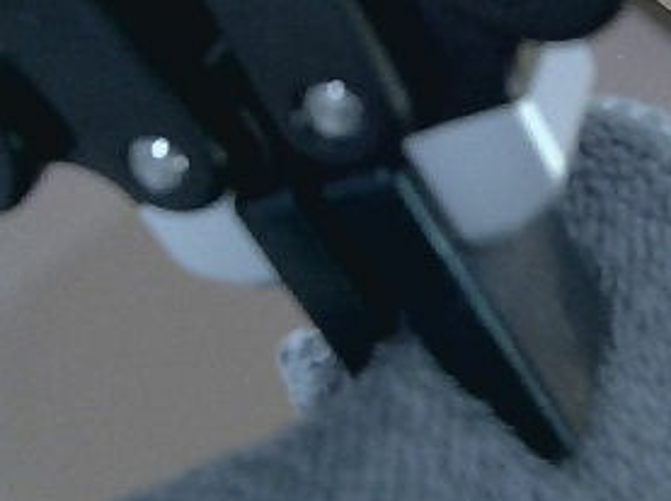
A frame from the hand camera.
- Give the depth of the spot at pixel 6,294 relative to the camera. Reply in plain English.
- Roughly 48.9 centimetres.
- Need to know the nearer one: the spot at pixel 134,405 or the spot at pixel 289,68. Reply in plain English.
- The spot at pixel 289,68, I think.
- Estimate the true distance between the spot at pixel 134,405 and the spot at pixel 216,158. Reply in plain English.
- Just about 34.7 centimetres.
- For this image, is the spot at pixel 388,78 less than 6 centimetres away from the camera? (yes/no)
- no
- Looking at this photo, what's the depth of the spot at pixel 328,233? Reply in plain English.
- It's roughly 11.3 centimetres from the lens.
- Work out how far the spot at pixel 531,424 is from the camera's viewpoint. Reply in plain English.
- Depth: 12.6 centimetres.
